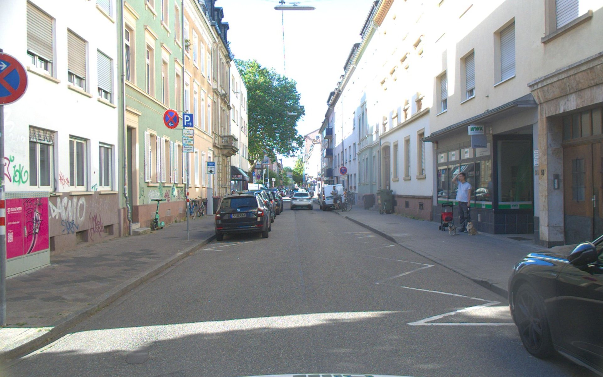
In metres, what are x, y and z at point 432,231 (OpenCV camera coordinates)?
(4.24, 1.49, 17.10)

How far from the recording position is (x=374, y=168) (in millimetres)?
37001

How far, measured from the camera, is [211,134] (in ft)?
118

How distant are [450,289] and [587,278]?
4121 millimetres

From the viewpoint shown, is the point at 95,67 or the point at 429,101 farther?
the point at 429,101

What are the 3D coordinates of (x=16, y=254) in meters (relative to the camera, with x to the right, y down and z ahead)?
(-5.29, 1.20, 9.25)

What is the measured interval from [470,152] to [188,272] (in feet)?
35.3

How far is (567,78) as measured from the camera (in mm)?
10681

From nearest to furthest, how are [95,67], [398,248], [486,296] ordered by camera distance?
[486,296]
[398,248]
[95,67]

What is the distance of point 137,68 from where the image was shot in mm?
18888

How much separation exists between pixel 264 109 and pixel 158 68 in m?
57.4

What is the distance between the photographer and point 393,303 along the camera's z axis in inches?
276

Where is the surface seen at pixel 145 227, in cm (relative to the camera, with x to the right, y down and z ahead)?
(-619, 153, 1948)

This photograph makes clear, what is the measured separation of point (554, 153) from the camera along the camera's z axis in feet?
38.5

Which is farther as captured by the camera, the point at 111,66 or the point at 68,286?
the point at 111,66

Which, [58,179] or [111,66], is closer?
[58,179]

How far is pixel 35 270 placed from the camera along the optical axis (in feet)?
32.7

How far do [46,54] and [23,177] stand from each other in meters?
3.10

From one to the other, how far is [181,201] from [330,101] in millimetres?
51149

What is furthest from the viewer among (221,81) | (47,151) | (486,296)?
(221,81)

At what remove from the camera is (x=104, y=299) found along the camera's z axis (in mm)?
7572

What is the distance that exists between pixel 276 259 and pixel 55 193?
5701 mm

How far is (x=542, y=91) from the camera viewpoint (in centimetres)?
1172
